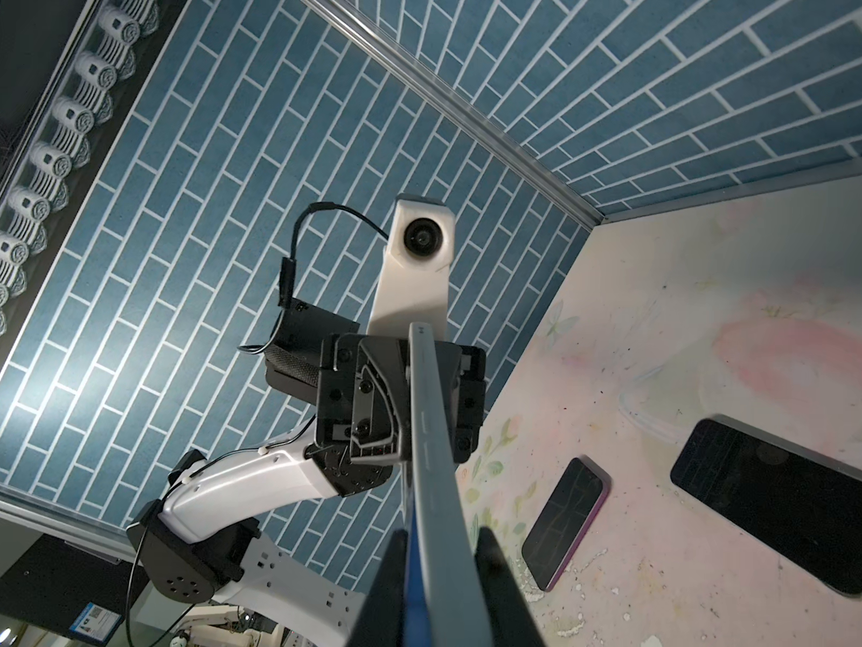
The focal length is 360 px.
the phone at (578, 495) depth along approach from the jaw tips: 0.26 metres
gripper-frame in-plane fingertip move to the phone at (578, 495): 0.18 metres to the right and 0.28 metres down
